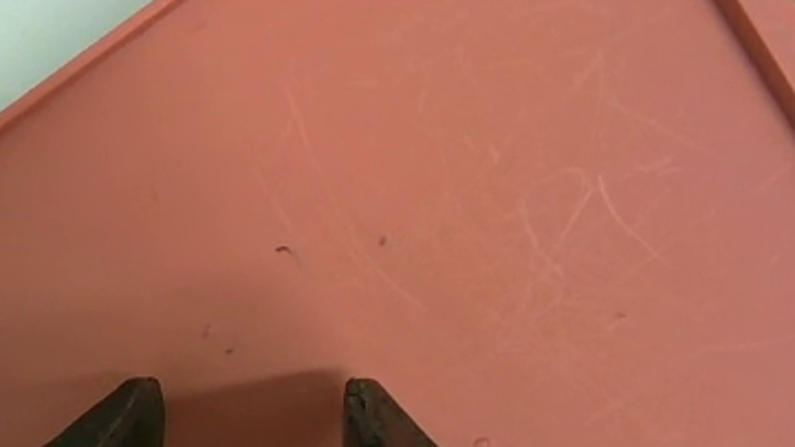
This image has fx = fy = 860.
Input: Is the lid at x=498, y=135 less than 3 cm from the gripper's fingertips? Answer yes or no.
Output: no
